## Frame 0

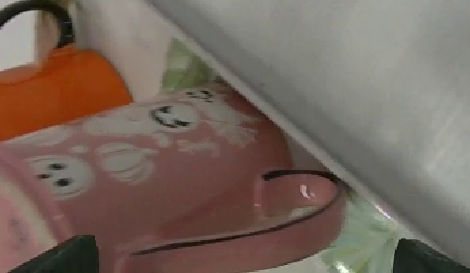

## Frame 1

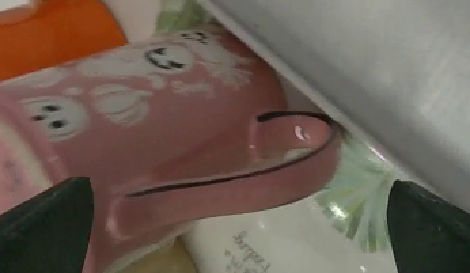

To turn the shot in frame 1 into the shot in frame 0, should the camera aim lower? No
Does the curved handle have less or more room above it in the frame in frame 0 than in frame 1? More
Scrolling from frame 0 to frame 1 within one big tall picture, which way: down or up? Down
